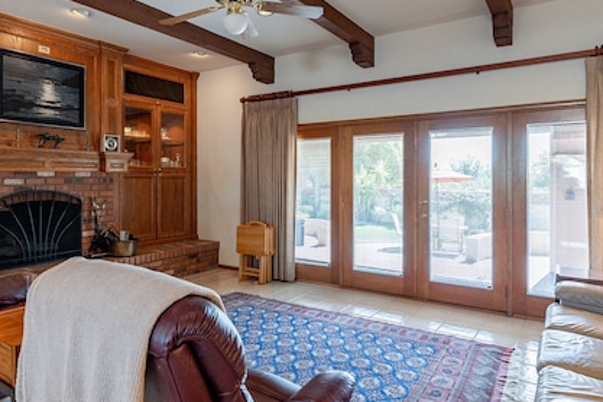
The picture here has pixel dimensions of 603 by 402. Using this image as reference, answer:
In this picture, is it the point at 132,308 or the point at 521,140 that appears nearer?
the point at 132,308

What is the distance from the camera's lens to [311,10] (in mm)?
2931

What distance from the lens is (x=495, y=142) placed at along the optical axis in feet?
14.1

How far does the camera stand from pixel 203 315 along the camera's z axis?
3.34 feet

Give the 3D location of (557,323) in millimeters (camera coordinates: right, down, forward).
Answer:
(1506, 715, 2717)

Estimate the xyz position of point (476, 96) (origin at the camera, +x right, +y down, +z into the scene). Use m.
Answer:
(1.73, -1.06, 4.35)

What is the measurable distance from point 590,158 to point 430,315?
197cm

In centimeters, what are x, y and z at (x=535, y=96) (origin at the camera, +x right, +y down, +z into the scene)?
(215, -98, 408)

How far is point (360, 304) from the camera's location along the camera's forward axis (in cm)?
460

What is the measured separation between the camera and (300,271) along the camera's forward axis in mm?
5580

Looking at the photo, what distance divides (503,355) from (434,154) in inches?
81.4

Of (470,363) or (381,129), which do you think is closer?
(470,363)

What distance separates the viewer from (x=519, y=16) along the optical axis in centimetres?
413

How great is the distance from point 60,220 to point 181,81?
2.59 metres

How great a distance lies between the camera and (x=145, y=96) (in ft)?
18.1

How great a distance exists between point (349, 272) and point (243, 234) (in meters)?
1.40

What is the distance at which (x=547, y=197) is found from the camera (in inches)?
163

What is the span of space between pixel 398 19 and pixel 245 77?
2300 mm

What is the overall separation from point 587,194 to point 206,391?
395 cm

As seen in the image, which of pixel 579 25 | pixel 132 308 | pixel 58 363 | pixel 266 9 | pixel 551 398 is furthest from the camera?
pixel 579 25

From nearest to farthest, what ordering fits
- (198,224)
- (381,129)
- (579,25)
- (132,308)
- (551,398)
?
(132,308) < (551,398) < (579,25) < (381,129) < (198,224)

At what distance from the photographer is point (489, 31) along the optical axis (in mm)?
4266

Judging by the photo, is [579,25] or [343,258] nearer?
[579,25]
